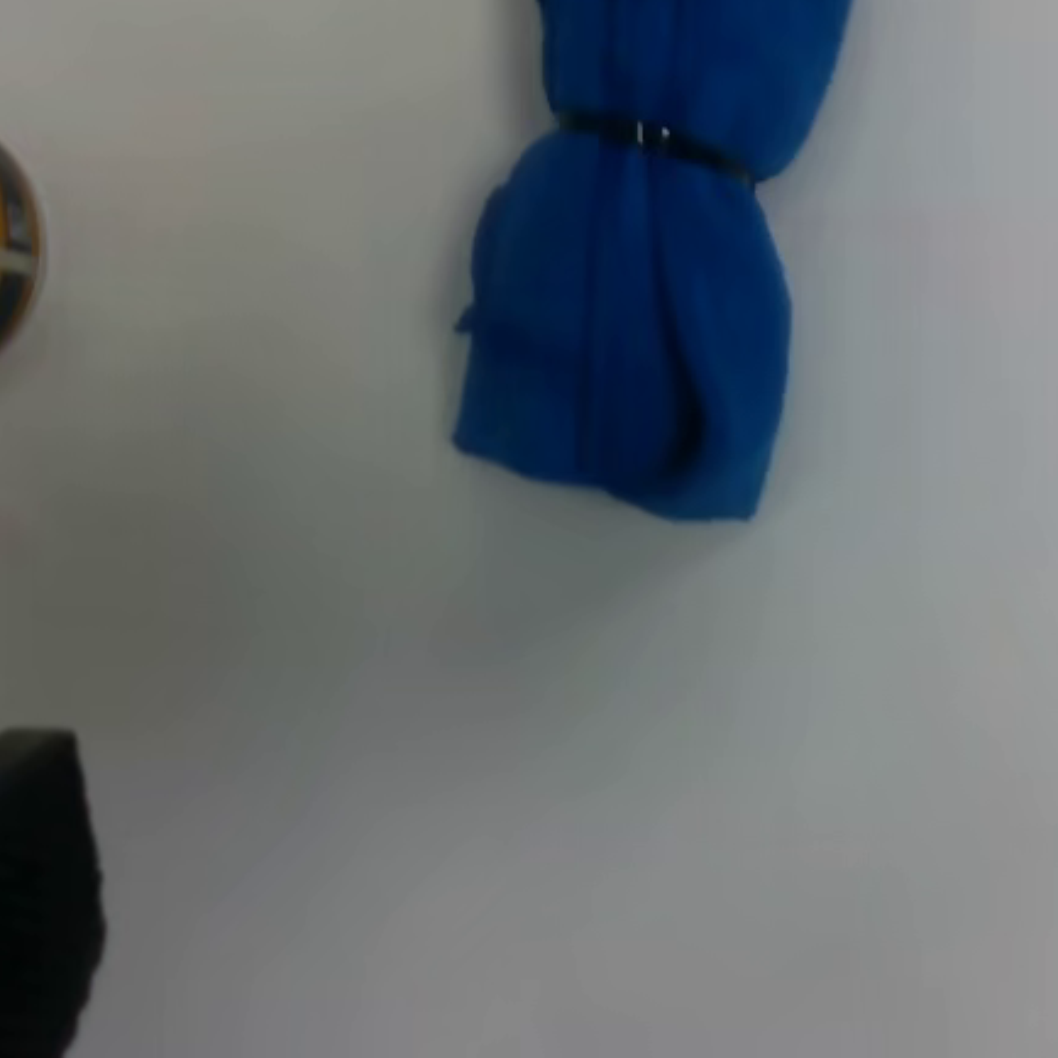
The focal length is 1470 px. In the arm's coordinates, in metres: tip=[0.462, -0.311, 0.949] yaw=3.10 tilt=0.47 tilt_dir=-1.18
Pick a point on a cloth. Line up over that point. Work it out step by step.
Cloth: pixel (624, 323)
Going straight down, the gripper lands at: (895, 645)
Offset right in the image ≈ -0.049 m
Offset up in the image ≈ 0.068 m
Image right, in the arm's axes = (cos(yaw), sin(yaw)) = (cos(3.10), sin(3.10)) = (-0.999, 0.042)
Image up, in the arm's axes = (-sin(yaw), cos(yaw)) = (-0.042, -0.999)
Move = offset right × image right + offset up × image up = -0.049 × (-0.999, 0.042) + 0.068 × (-0.042, -0.999) = (0.046, -0.070) m
Target = tip + move = (0.462, -0.311) + (0.046, -0.070) = (0.508, -0.381) m
Length of the move = √(0.046² + (-0.070)²) = 0.084 m
Lined up to begin with (within 0.02 m)? 0.084 ≥ 0.02, so no
